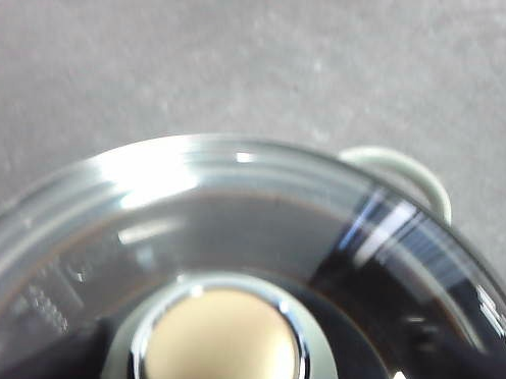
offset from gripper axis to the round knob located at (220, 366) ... 0.9 centimetres to the left and 0.1 centimetres down
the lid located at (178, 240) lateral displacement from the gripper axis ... 3.8 centimetres to the left
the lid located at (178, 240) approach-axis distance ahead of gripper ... 9.4 centimetres
